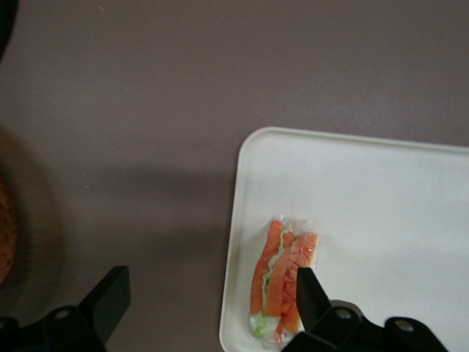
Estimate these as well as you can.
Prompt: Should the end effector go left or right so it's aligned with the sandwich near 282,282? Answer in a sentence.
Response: To reach the sandwich near 282,282, the hand has to go right.

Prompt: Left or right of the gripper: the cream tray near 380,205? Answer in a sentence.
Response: To reach the cream tray near 380,205, the hand has to go right.

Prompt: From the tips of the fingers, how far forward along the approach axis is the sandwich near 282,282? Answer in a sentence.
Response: The forward offset of the sandwich near 282,282 from the gripper's fingertips along the tool axis is 8.1 centimetres.

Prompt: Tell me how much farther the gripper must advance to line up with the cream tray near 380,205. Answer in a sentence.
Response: The approach-axis offset between the TCP and the cream tray near 380,205 is 13.5 centimetres.

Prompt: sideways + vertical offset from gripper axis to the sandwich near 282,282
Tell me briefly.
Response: Move the gripper 5.4 centimetres right and 5.3 centimetres down.

